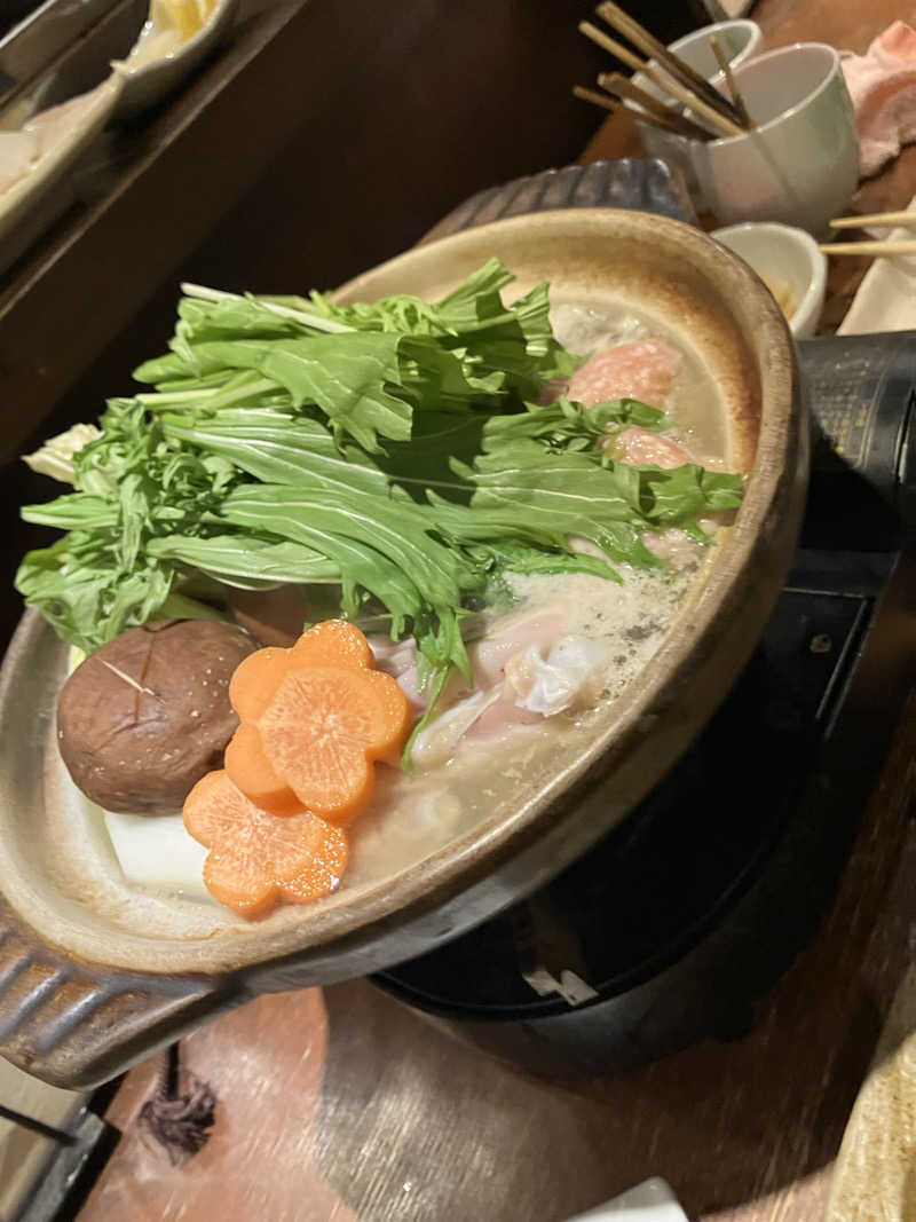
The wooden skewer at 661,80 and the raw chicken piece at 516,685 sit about 11.5 inches from each other.
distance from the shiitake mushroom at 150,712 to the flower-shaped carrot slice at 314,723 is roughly 2.2 inches
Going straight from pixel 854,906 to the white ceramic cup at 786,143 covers 11.4 inches.
